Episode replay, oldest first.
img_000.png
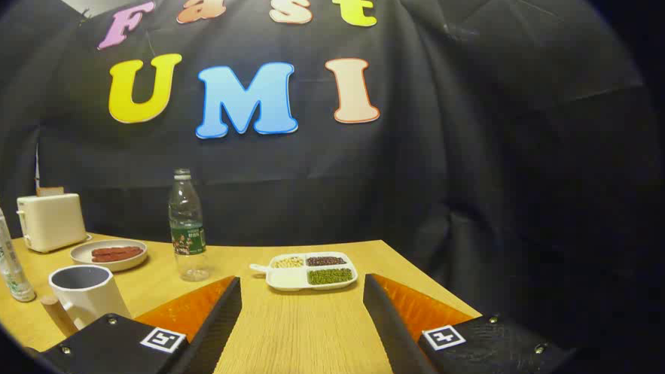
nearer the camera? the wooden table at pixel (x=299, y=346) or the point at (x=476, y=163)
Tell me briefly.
The wooden table at pixel (x=299, y=346) sits closer.
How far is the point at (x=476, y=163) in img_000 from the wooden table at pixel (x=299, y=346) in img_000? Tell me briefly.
My estimate is 82.2cm.
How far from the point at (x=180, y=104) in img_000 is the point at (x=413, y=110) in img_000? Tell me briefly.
86.1cm
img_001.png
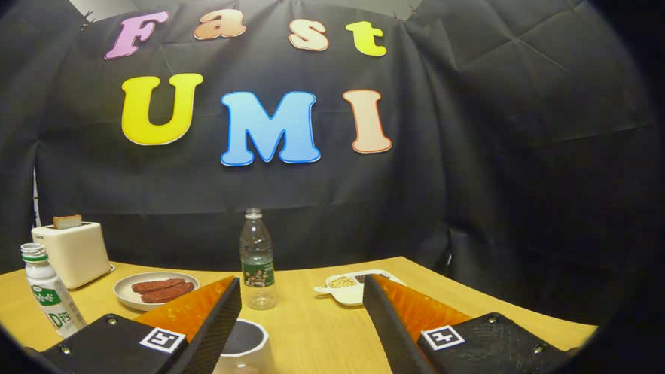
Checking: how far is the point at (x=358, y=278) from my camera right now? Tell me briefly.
Around 51.9cm.
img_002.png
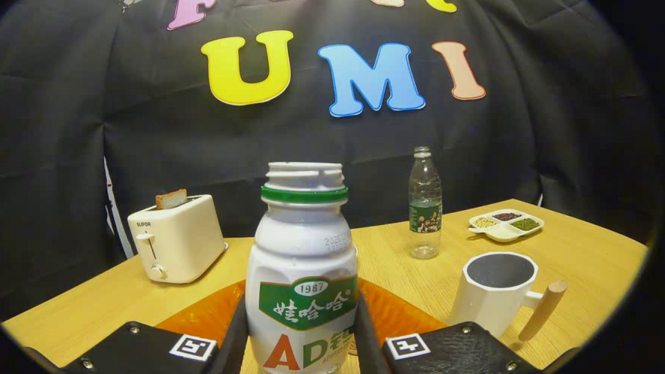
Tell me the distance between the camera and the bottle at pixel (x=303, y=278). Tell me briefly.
Around 9.1cm.
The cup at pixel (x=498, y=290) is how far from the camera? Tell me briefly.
Estimated at 13.0cm.
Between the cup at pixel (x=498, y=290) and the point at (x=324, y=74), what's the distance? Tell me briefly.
It's about 81.7cm.
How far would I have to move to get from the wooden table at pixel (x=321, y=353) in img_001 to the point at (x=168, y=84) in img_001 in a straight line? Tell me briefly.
I'd say 101.9cm.
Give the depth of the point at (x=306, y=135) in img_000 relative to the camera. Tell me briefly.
It's roughly 82.4cm from the lens.
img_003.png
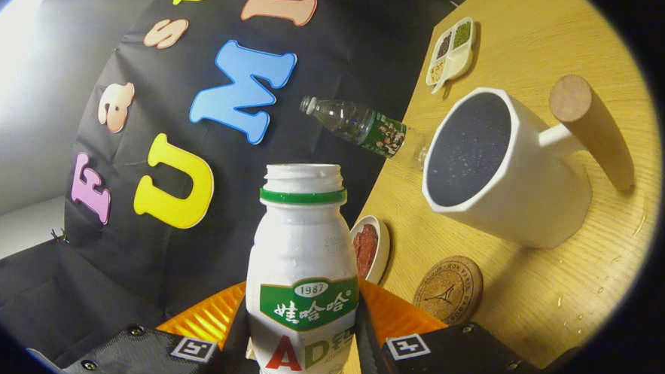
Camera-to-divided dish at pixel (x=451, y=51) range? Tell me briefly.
The depth is 34.6cm.
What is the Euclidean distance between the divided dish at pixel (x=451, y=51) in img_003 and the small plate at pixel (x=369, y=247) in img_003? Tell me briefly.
Roughly 40.9cm.
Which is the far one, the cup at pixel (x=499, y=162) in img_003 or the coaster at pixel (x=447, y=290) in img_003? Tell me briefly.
The coaster is the more distant one.
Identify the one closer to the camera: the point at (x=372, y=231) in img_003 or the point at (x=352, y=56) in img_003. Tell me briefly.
Closer: the point at (x=372, y=231) in img_003
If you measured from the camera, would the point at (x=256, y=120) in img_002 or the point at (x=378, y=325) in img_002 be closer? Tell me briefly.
That would be the point at (x=378, y=325) in img_002.
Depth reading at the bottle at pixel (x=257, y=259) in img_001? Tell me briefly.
Looks like 42.7cm.
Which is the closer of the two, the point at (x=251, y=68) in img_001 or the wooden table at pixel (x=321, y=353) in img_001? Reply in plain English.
The wooden table at pixel (x=321, y=353) in img_001, by the look of it.
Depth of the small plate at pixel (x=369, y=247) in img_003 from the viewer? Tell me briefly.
I'd estimate 31.1cm.
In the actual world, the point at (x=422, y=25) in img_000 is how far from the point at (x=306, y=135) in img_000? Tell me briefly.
Around 80.8cm, point to point.
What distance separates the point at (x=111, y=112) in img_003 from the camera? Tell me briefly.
68.3cm, roughly.
